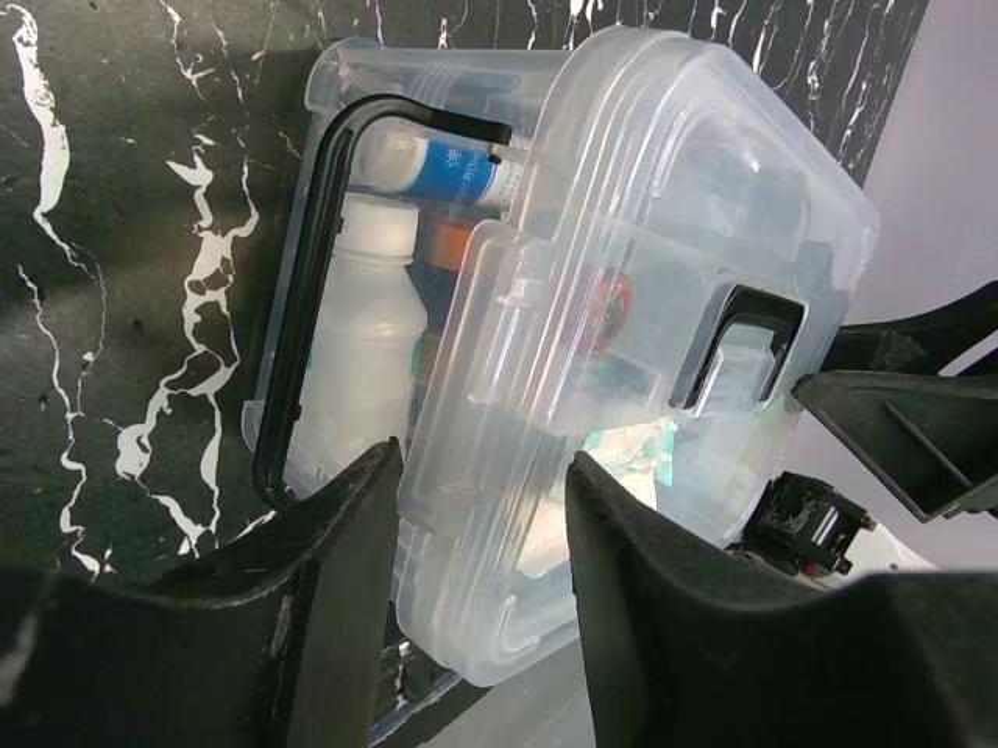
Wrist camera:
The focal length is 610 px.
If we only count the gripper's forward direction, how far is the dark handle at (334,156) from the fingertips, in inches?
~1.6 in

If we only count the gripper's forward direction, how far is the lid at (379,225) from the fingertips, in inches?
~3.1 in

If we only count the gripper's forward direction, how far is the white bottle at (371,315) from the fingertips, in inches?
~2.4 in

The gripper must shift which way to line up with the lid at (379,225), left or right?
left

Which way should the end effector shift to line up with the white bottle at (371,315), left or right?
left

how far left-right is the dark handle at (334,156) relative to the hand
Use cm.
3.2 cm to the left

